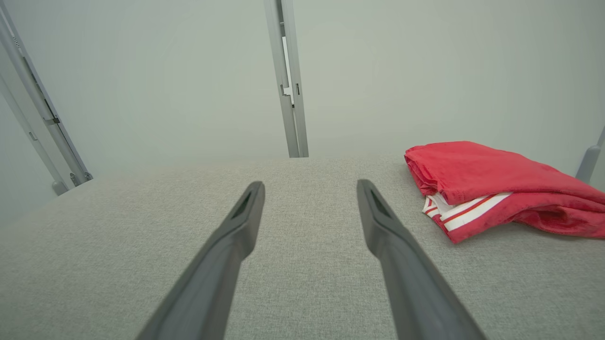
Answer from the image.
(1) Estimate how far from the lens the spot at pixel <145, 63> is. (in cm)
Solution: 81.7
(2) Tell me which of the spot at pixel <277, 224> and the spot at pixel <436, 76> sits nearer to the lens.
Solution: spot at pixel <277, 224>
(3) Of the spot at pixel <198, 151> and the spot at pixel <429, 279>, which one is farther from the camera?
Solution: spot at pixel <198, 151>
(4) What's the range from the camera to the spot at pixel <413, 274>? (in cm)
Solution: 6.4
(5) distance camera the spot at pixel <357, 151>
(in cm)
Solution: 83.0
